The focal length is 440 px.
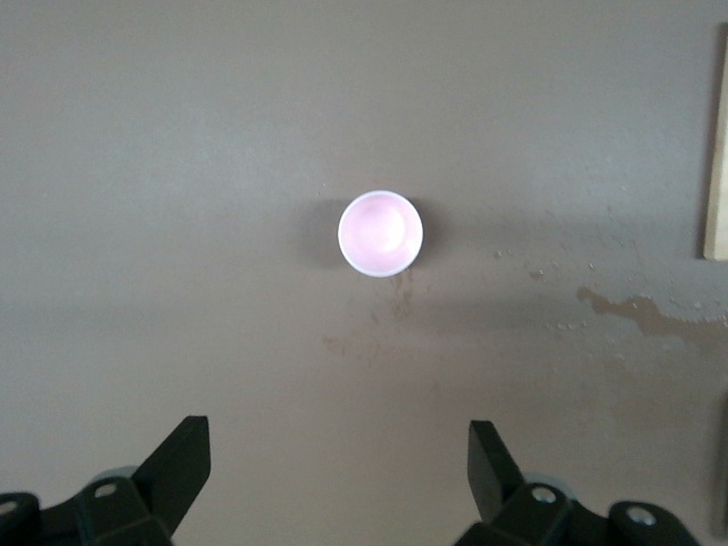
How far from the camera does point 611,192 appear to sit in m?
0.471

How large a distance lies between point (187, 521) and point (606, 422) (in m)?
0.528

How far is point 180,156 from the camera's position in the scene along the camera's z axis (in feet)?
1.538

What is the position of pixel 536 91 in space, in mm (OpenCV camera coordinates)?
(175, -193, 454)

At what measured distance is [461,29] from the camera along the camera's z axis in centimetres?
44.4

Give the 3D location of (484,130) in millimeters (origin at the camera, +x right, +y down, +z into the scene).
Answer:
(122, -155, 461)

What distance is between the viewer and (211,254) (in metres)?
0.488

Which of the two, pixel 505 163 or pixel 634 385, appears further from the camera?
pixel 634 385

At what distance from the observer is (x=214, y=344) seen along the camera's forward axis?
1.661 ft

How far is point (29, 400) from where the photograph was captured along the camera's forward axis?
0.520 metres

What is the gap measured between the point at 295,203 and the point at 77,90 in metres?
0.254

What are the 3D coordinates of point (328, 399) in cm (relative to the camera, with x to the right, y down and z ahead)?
(-4.6, 14.3, 51.7)

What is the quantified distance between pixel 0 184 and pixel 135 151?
155 millimetres

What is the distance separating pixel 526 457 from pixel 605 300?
0.208 meters

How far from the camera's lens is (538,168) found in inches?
18.40

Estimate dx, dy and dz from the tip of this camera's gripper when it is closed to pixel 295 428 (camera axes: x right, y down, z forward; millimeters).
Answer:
(-76, 117, 359)

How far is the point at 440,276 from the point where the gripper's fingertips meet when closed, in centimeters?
34.4

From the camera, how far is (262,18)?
17.48 inches

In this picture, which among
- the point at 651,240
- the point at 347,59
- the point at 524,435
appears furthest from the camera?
the point at 524,435

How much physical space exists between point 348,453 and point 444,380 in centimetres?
14.6

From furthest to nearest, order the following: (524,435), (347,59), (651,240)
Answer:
(524,435), (651,240), (347,59)

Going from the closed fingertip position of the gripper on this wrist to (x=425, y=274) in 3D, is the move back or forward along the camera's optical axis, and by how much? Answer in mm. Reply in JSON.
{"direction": "forward", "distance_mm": 325}

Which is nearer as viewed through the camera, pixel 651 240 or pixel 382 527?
pixel 651 240

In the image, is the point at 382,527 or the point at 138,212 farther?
the point at 382,527

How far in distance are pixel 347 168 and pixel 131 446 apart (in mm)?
420

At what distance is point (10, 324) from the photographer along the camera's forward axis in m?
0.504

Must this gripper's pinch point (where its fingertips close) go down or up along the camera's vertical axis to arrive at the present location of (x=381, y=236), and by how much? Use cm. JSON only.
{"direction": "up", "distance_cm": 10.5}
